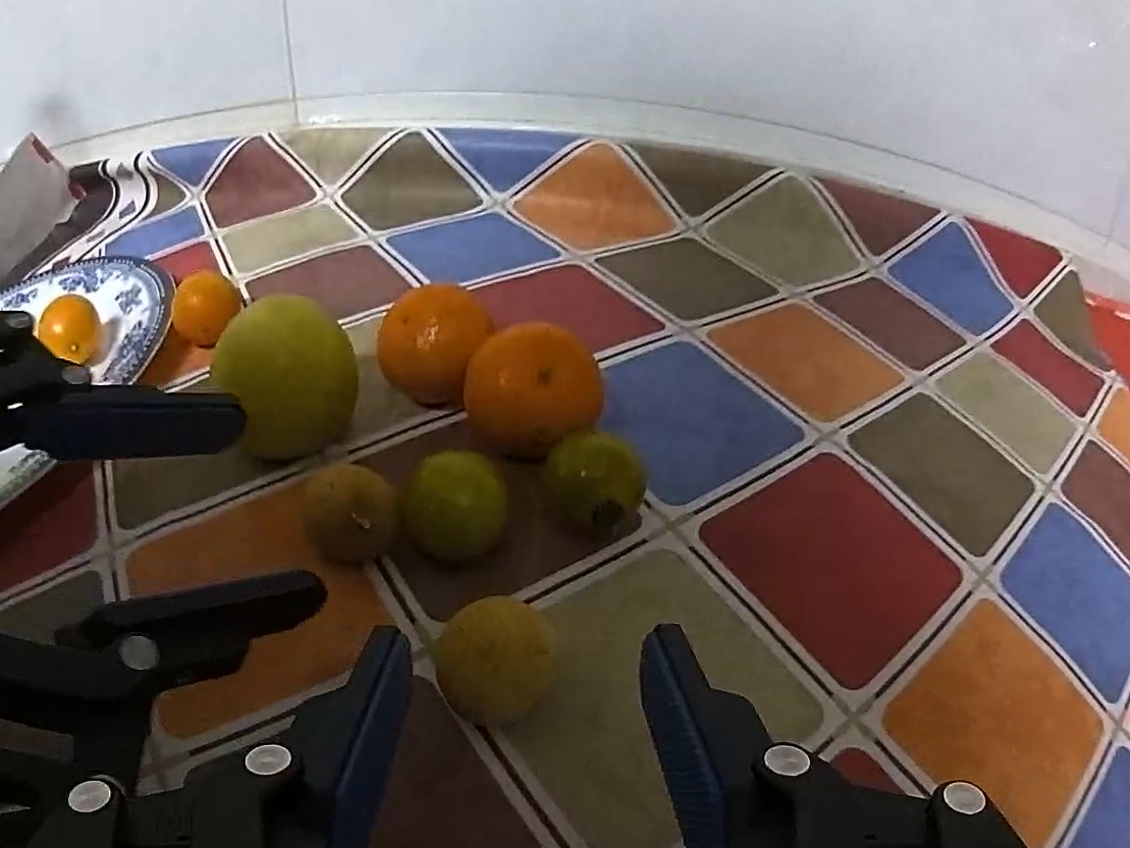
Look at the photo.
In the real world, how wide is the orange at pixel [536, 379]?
4.2 centimeters
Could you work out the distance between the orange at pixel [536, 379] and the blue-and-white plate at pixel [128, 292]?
23.1 centimeters
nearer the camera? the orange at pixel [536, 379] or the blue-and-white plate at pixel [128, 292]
the orange
